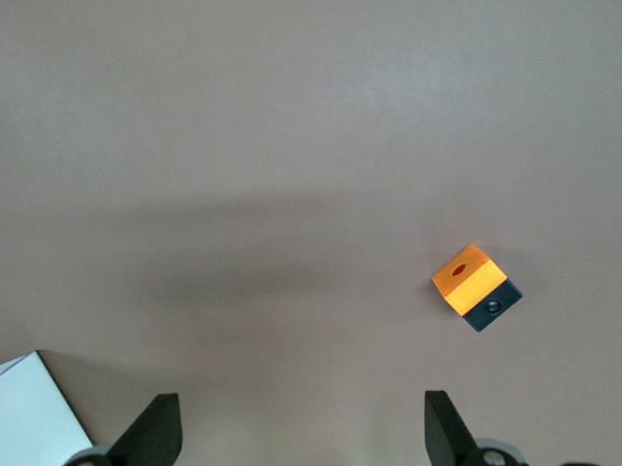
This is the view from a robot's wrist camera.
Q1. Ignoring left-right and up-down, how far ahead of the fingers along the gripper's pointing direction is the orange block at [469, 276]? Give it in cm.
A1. 32.1

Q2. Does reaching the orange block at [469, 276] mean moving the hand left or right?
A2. right

